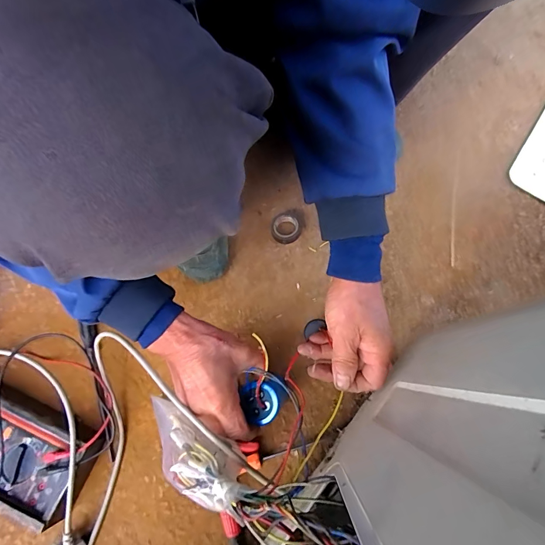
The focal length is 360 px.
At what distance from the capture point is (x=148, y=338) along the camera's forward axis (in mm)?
377

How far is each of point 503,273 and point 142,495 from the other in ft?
1.957

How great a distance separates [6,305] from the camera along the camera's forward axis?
22.14 inches

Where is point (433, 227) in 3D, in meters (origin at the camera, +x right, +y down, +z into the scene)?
(0.259, -0.072, 0.562)

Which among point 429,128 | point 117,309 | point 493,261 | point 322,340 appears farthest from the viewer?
point 429,128

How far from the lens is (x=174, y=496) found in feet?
1.547

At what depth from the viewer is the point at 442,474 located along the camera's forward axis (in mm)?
171

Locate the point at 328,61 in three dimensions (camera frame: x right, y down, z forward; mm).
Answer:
(48, -181, 302)

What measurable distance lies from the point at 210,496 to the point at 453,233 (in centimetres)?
49.2

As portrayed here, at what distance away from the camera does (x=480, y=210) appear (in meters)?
0.567

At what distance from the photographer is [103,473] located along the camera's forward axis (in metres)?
0.478

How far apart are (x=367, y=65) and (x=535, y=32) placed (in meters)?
0.614

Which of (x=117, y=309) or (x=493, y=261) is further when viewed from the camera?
(x=493, y=261)

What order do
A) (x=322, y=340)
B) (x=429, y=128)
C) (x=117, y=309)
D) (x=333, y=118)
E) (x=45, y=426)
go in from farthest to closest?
(x=429, y=128) → (x=45, y=426) → (x=322, y=340) → (x=117, y=309) → (x=333, y=118)

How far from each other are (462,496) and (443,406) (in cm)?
9.7

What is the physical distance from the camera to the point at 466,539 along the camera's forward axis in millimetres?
127

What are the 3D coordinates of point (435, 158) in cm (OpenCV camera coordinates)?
(27.7, -19.4, 59.5)

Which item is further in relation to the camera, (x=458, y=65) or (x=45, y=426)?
(x=458, y=65)

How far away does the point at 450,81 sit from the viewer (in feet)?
2.068

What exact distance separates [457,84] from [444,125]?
0.089 meters

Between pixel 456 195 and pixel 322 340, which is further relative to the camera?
pixel 456 195

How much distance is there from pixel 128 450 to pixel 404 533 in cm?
42.4

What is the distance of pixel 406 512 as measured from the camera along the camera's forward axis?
0.566 ft
